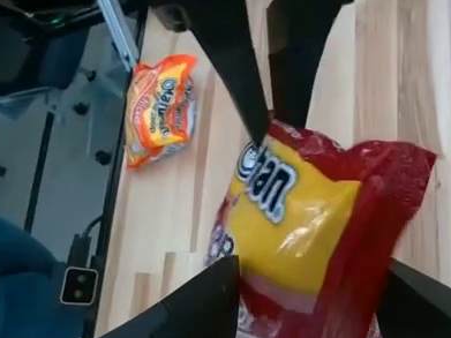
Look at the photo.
How far must the fingertips go to be at the packet near 320,248?
2.1 cm

